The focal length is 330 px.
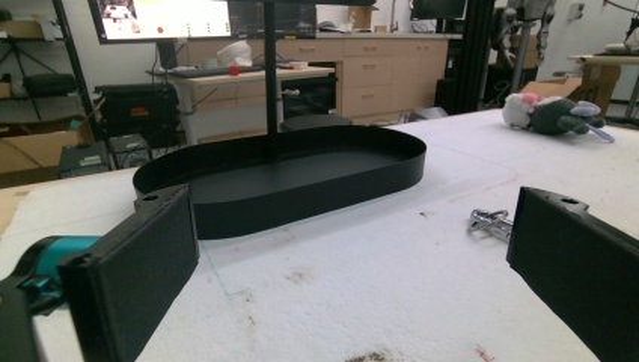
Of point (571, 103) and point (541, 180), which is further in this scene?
point (571, 103)

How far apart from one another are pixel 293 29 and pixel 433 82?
2.069 m

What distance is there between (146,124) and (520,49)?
3.451 meters

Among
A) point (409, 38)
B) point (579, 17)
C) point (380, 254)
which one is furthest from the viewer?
point (579, 17)

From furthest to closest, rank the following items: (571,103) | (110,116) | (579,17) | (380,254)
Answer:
(579,17)
(110,116)
(571,103)
(380,254)

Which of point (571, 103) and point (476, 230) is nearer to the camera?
point (476, 230)

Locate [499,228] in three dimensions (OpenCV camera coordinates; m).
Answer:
(0.134, 0.035, 0.243)

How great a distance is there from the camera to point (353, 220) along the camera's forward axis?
0.873 feet

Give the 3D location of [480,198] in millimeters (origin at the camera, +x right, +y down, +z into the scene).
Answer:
(148, 16, 300)

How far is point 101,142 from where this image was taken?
1515 millimetres

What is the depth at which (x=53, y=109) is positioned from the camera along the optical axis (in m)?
2.415

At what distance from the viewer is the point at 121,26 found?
4.488 ft

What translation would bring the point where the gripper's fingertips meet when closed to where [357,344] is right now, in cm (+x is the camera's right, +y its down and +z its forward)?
(0.9, 7.1, 4.3)

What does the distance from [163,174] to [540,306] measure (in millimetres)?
322

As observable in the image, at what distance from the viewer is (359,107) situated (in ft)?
10.288

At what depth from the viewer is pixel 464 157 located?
0.406m

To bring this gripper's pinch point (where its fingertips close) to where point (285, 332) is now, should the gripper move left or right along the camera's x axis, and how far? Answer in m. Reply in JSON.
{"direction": "left", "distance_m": 0.027}

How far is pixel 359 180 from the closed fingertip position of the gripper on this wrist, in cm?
17.1

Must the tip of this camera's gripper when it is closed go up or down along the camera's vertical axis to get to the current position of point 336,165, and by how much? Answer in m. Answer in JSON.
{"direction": "up", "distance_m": 0.026}

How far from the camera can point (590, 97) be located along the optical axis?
200.2cm

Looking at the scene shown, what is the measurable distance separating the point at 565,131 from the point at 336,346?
20.00 inches

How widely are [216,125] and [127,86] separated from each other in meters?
1.036

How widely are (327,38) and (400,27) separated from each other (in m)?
1.090

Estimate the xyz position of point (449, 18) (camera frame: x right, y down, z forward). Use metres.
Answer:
(1.331, -1.659, 3.329)

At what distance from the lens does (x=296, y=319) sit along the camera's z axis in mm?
172

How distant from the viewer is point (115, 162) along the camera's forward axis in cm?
145.6

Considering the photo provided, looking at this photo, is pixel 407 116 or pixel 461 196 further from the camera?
pixel 407 116
